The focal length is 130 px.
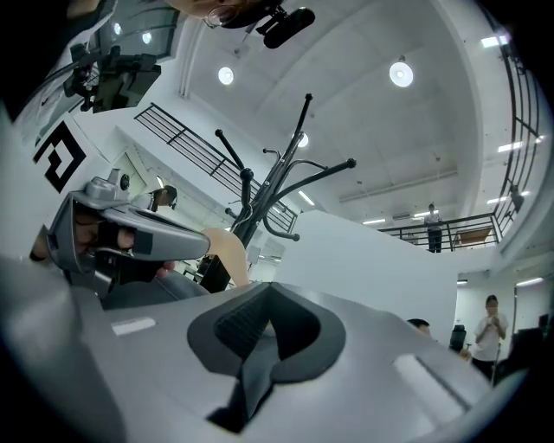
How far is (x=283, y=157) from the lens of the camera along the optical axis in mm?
378

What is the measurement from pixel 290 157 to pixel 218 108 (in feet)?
17.017

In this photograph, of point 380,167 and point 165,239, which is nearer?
point 165,239

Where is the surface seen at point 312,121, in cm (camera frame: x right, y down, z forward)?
(112.1, -305.4, 345.2)

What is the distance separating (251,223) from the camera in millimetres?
290

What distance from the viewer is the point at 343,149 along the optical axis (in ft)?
12.517

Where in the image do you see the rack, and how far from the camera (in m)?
[260, 195], 0.322 m

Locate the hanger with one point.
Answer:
(230, 254)

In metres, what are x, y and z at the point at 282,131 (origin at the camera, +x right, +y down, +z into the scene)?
(0.218, -2.988, 3.936)

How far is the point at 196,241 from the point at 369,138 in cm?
500.3

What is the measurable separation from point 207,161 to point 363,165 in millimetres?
5131

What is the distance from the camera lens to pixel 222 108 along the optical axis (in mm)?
3494

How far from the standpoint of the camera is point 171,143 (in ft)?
8.969

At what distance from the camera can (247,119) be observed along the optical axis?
3765mm

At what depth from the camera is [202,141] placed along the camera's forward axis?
125.66 inches

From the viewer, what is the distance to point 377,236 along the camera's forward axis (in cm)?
209.4

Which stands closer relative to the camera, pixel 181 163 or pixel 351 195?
pixel 181 163

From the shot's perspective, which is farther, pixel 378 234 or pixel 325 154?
pixel 325 154

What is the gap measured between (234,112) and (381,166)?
213.84 inches
